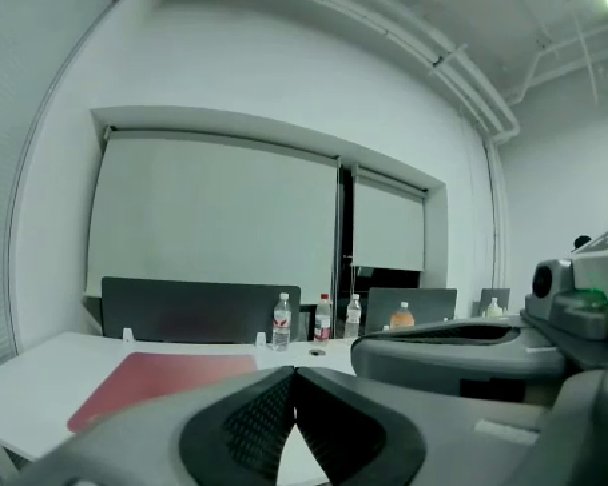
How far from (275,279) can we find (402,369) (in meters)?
0.939

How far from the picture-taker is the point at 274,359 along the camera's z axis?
631mm

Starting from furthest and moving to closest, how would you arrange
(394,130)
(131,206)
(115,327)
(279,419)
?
(394,130) → (131,206) → (115,327) → (279,419)

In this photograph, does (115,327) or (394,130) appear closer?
(115,327)

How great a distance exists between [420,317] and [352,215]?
728 millimetres

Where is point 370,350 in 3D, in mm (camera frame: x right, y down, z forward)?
(34, 53, 90)

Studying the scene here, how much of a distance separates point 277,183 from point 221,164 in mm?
297

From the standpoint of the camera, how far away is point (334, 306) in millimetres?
1098

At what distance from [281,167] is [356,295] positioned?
2.452 ft

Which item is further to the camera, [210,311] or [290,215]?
[290,215]

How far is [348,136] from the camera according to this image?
1048 millimetres

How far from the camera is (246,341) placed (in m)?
0.725

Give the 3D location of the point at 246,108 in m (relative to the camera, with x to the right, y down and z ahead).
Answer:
(-0.260, -0.640, 0.858)

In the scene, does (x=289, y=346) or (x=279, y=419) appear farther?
(x=289, y=346)

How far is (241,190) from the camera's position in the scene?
0.965 m

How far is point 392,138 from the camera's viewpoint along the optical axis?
1186 millimetres

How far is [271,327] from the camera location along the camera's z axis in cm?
76.4

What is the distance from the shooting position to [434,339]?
0.275 ft

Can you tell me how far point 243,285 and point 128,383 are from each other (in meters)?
0.497

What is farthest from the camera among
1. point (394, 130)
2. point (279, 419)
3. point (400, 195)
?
point (400, 195)

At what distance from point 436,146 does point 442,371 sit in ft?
6.031

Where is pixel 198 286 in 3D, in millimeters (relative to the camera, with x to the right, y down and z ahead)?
(-391, 155, 680)

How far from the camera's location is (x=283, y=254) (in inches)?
39.88
